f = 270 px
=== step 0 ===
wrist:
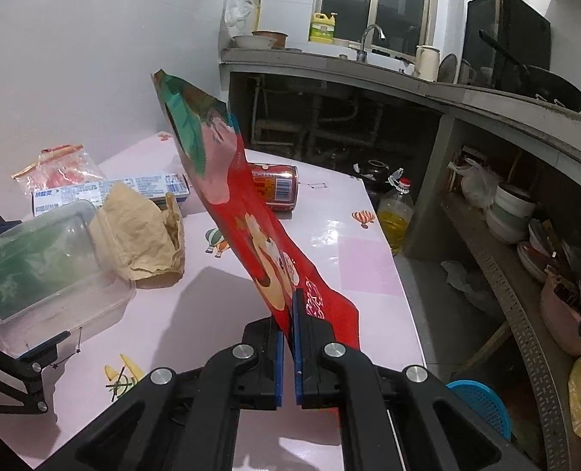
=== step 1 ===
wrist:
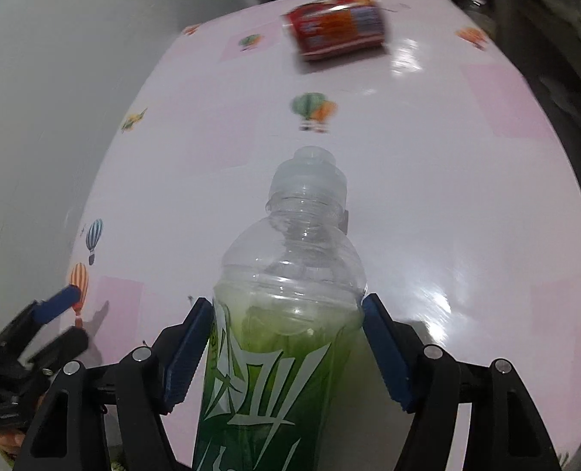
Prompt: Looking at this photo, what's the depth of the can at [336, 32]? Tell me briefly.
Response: Around 183 mm.

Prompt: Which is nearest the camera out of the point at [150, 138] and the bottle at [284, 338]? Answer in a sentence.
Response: It looks like the bottle at [284, 338] is nearer.

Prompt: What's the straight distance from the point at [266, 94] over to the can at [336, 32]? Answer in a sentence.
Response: They're about 95 mm apart.

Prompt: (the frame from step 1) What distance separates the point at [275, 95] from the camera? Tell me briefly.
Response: Roughly 234 mm from the viewpoint.

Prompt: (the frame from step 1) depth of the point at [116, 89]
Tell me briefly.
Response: Maybe 381 mm.

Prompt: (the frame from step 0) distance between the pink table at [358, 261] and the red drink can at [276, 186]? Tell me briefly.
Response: Roughly 138 mm in a straight line.

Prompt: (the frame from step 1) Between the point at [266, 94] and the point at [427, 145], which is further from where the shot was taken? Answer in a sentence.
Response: The farther one is the point at [266, 94].

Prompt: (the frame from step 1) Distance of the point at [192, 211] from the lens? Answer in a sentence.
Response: It's about 217 mm away.

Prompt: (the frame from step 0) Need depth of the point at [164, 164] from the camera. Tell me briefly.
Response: Close to 474 mm.

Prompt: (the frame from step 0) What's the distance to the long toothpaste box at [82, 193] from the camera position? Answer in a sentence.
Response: It's roughly 215 mm from the lens.

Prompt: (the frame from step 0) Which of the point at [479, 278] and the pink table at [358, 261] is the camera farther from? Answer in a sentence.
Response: The point at [479, 278] is farther.

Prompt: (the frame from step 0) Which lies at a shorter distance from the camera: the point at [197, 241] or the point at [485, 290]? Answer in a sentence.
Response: That would be the point at [197, 241].

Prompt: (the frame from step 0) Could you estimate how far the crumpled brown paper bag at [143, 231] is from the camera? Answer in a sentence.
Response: It's roughly 221 mm from the lens.

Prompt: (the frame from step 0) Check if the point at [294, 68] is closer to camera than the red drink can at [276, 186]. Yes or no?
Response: no

